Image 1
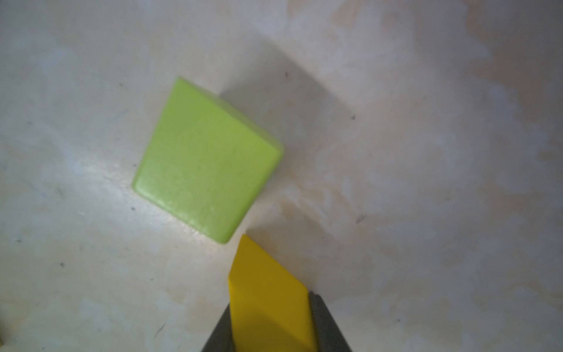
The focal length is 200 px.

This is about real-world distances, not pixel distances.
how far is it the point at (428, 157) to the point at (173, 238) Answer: 0.111 m.
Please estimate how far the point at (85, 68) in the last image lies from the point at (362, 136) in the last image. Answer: 0.105 m.
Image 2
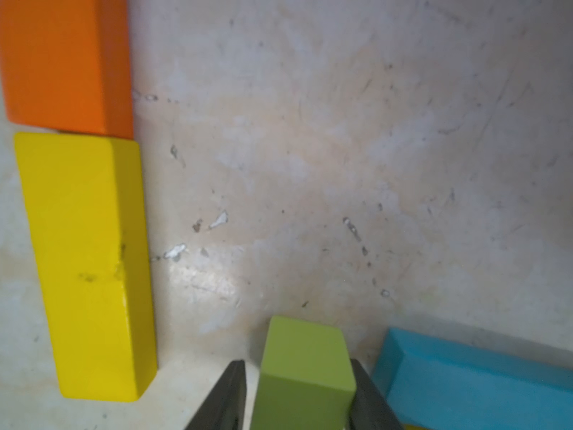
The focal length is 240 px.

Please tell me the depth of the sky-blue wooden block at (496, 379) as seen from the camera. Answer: 0.081 m.
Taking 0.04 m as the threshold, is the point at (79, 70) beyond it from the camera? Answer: Yes.
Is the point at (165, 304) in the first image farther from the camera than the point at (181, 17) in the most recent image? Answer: Yes.
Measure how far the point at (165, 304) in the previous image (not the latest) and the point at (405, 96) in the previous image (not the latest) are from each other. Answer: 0.138 m.
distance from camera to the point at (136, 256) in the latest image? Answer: 0.085 m.
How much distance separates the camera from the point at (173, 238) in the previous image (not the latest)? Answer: 0.090 m.
